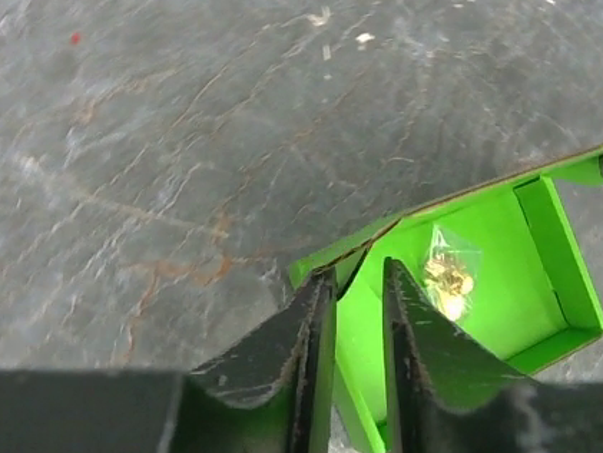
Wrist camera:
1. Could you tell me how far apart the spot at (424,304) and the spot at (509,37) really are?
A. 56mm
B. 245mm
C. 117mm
B
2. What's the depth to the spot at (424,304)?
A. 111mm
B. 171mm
A
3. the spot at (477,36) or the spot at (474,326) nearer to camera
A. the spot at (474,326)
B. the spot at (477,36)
A
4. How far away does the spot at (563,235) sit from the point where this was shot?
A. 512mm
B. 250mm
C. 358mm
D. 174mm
B
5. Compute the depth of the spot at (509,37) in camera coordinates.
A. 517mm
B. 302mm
B
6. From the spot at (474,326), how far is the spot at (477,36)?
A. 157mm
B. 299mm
A
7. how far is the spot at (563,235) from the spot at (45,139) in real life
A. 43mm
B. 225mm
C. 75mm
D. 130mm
B
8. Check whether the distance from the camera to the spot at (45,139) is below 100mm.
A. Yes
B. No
B
